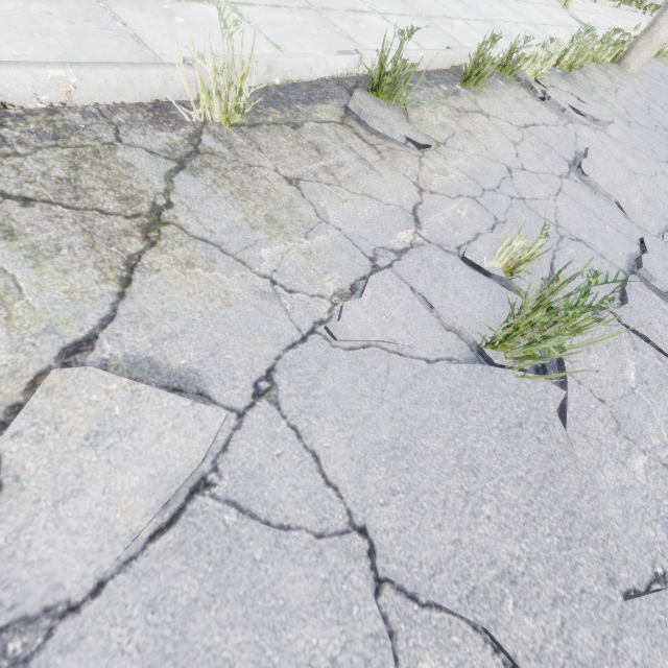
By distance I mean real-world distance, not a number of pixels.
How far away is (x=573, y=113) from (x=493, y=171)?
2.81m

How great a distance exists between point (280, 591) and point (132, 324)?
0.95 meters

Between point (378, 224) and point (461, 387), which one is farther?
point (378, 224)

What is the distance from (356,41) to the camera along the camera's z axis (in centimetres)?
314

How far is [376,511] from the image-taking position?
1.09 meters

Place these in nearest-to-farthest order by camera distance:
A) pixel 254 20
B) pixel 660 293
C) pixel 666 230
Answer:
pixel 660 293 < pixel 254 20 < pixel 666 230

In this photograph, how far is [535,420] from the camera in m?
1.40

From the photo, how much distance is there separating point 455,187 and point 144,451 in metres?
2.39

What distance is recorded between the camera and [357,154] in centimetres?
215

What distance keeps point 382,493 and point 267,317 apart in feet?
2.52

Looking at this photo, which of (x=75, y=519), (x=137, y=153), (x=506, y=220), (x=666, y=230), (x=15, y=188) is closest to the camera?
(x=75, y=519)

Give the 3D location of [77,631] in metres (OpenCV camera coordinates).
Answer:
(-0.58, 0.68, 0.76)

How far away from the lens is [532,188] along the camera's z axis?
107 inches

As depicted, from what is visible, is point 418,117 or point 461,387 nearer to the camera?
point 461,387

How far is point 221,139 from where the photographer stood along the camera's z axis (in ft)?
5.91

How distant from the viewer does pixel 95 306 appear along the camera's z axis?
1.14 m

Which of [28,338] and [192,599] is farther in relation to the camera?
[28,338]

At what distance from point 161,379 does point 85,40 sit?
6.93ft

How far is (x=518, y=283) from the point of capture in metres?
1.92

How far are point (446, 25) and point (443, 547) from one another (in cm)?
595

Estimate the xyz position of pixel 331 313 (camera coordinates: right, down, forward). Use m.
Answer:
(-0.01, -0.09, 1.44)

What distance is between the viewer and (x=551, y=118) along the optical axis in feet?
12.6

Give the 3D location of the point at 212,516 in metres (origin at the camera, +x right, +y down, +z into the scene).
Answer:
(-0.35, 0.52, 0.95)
